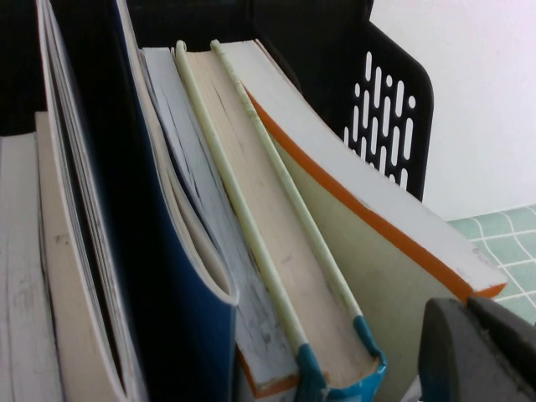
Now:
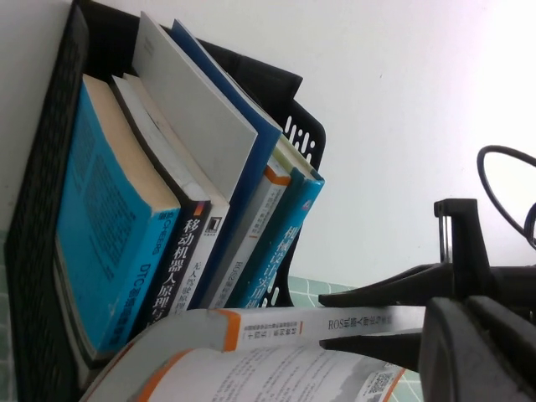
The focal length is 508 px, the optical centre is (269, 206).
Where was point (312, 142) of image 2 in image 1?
[411, 99]
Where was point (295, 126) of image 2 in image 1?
[379, 69]
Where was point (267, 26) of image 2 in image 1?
out of view
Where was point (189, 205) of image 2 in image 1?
out of view
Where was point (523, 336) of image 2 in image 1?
on the gripper
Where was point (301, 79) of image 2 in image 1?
out of view
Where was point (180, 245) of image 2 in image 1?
out of view
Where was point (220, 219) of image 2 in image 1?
out of view
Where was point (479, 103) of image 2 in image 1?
out of view
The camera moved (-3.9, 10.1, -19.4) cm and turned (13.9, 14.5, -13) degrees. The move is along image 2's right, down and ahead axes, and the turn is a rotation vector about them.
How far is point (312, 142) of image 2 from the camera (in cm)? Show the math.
Match in image 1: (411, 99)
Lens distortion: small
Without the rotation = (411, 99) rotated by (-13.9, -14.5, 13) degrees = (284, 244)
Disparity in y = 244 - 142 = 102 px
Pixels from centre = 244 - 206 = 38 px
Depth = (focal length * move down - pixels from centre * move ahead) / disparity = (508 * 10.1 - 38 * (-19.4)) / 102 = (5130.8 - (-737.2)) / 102 = 5868 / 102 = 57.5 cm
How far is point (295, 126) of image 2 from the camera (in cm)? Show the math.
Match in image 1: (379, 69)
Lens distortion: small
Without the rotation = (379, 69) rotated by (-13.9, -14.5, 13) degrees = (261, 209)
Disparity in y = 209 - 126 = 83 px
Pixels from centre = 209 - 206 = 3 px
Depth = (focal length * move down - pixels from centre * move ahead) / disparity = (508 * 10.1 - 3 * (-19.4)) / 83 = (5130.8 - (-58.2)) / 83 = 5189 / 83 = 62.5 cm
